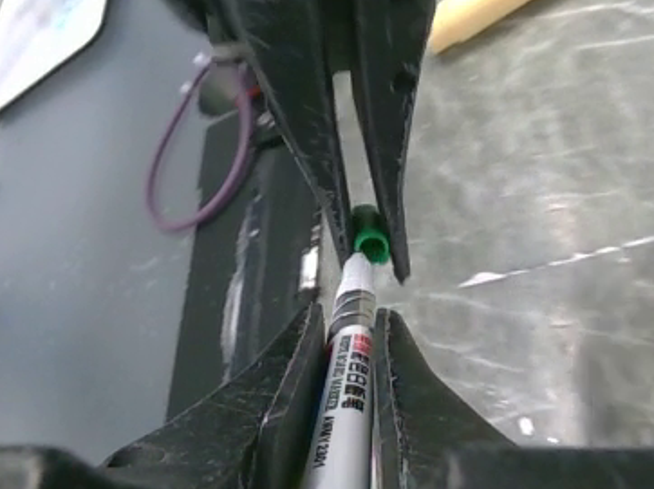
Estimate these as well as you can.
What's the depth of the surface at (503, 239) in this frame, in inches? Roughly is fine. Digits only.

16

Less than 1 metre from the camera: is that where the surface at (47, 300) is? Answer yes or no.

Yes

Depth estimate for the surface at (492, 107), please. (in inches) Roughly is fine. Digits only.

18

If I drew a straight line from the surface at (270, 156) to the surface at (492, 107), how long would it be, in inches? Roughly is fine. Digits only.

7

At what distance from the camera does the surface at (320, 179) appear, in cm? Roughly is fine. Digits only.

22

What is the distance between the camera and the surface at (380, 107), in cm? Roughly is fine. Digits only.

21

